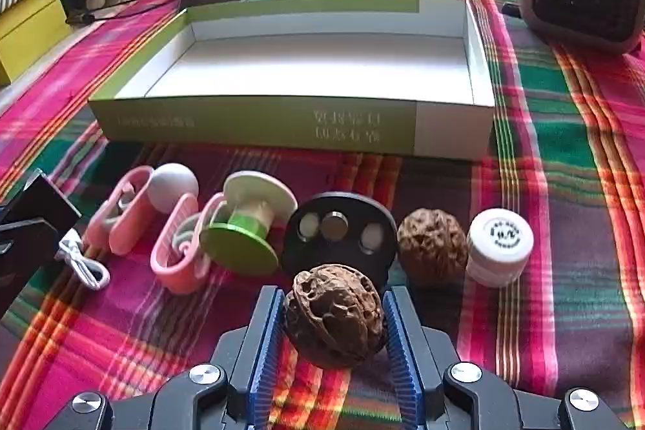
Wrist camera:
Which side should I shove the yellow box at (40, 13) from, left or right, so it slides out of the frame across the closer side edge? right
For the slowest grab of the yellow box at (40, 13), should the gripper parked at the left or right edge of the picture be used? right
